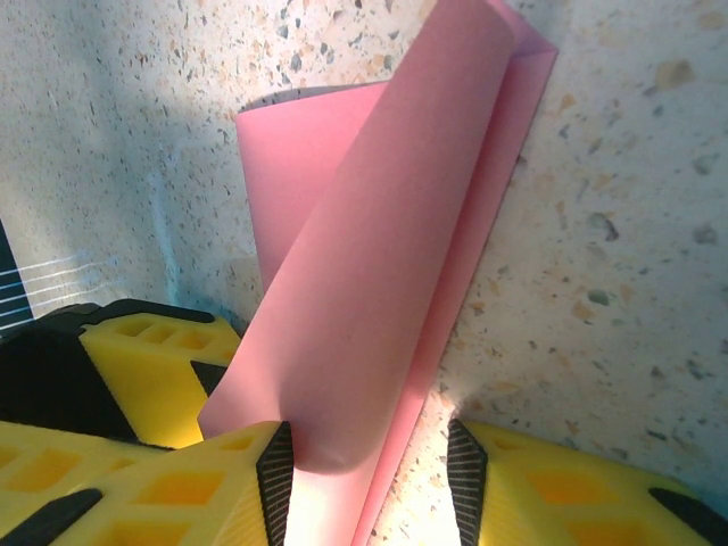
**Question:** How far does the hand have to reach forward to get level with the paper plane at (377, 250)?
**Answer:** Projected onto the approach axis, the distance from the fingertips to the paper plane at (377, 250) comes to 0.6 centimetres.

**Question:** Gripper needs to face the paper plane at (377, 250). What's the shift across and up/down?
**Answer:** To face the paper plane at (377, 250) head-on, the hand should translate 0.1 centimetres right and 4.1 centimetres up.

